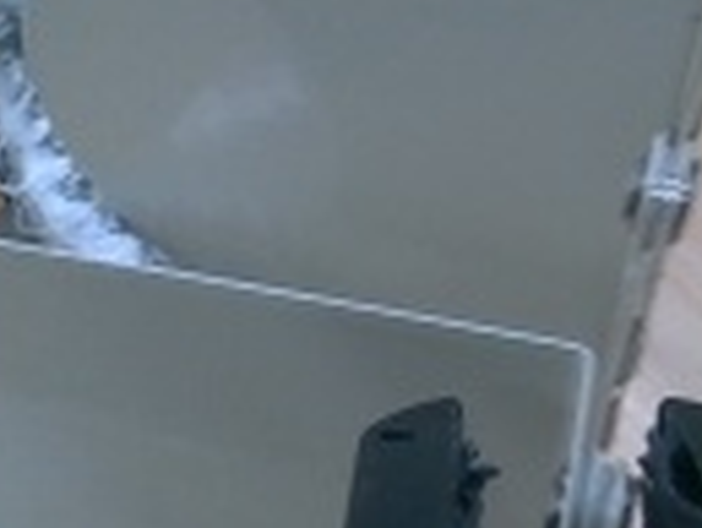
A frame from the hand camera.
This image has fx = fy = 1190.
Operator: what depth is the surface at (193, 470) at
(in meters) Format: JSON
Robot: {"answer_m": 0.143}
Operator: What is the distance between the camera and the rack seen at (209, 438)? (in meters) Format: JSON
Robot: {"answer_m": 0.136}
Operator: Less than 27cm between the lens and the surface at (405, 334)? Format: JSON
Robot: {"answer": true}
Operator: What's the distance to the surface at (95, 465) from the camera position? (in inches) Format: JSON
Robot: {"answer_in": 5.8}
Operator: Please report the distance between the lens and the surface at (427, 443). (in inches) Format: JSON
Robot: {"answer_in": 3.8}
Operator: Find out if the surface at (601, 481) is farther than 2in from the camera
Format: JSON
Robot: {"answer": true}
